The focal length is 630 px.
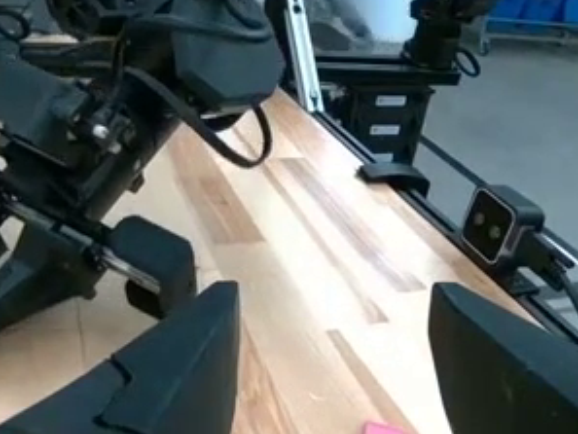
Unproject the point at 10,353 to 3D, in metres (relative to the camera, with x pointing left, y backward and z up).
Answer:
(0.138, -0.312, -0.068)

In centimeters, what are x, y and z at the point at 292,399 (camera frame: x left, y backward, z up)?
(-0.2, -31.2, -9.0)

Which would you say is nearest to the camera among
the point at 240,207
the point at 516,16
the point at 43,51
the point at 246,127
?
the point at 240,207

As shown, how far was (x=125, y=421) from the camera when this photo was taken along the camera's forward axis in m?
0.06

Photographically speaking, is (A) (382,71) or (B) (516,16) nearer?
(A) (382,71)

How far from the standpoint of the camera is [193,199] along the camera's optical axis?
0.48m

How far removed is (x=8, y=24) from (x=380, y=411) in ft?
2.01

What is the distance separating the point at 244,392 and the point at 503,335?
0.803ft

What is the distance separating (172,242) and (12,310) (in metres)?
0.09

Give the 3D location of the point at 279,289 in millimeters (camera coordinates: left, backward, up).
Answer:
(6, -395, -45)

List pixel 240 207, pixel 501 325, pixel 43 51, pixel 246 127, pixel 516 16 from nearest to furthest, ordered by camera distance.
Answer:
1. pixel 501 325
2. pixel 240 207
3. pixel 246 127
4. pixel 43 51
5. pixel 516 16

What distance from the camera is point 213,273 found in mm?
401

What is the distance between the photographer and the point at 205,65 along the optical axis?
0.29 meters

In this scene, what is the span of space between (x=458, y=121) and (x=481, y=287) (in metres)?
2.86

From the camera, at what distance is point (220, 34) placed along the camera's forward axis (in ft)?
0.98

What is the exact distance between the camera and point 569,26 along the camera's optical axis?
173.77 inches

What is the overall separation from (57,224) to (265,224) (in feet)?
0.60

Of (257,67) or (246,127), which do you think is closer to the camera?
(257,67)

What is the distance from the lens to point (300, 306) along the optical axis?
0.38 meters

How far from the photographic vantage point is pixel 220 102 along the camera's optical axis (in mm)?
299

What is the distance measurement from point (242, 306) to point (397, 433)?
0.12 meters

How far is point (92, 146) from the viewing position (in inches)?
11.85

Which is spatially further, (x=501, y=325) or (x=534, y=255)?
(x=534, y=255)
